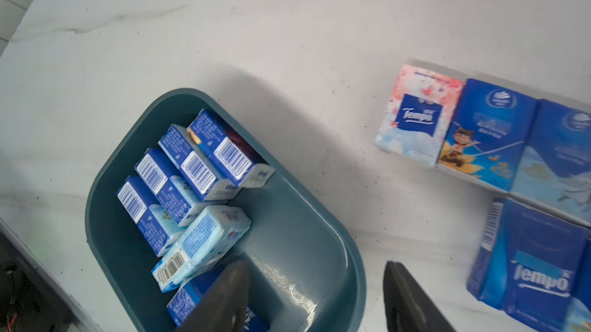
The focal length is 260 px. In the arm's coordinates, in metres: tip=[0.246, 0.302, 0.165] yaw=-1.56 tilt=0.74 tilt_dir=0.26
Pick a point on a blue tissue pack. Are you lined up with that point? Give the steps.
Blue tissue pack: pixel (532, 246)
Where the gripper would land, going straight down: (346, 242)
Error right in the picture ≈ 0.128 m
Error up in the picture ≈ -0.001 m
Picture right, in the arm's axes = (cos(yaw), sin(yaw)) = (cos(-1.56), sin(-1.56)) = (0.011, -1.000)
Picture up, in the arm's axes = (-sin(yaw), cos(yaw)) = (1.000, 0.011)
Move = error right * picture right + error up * picture up = 0.128 * (0.011, -1.000) + (-0.001) * (1.000, 0.011) = (0.000, -0.128) m
New position = tip + move = (0.246, 0.302) + (0.000, -0.128) = (0.246, 0.174) m
Length of the move = sqrt(0.000^2 + (-0.128)^2) = 0.128 m
Lined up (within 0.02 m)? 0.128 >= 0.02, so no
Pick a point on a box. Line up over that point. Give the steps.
Box: pixel (494, 112)
Where the gripper would land, going straight down: (346, 242)
Error right in the picture ≈ 0.117 m
Error up in the picture ≈ 0.091 m
Picture right, in the arm's axes = (cos(yaw), sin(yaw)) = (cos(-1.56), sin(-1.56)) = (0.011, -1.000)
Picture up, in the arm's axes = (-sin(yaw), cos(yaw)) = (1.000, 0.011)
Move = error right * picture right + error up * picture up = 0.117 * (0.011, -1.000) + 0.091 * (1.000, 0.011) = (0.092, -0.116) m
New position = tip + move = (0.246, 0.302) + (0.092, -0.116) = (0.338, 0.186) m
Length of the move = sqrt(0.092^2 + (-0.116)^2) = 0.148 m
Already lined up (within 0.02 m)? 0.148 >= 0.02, so no
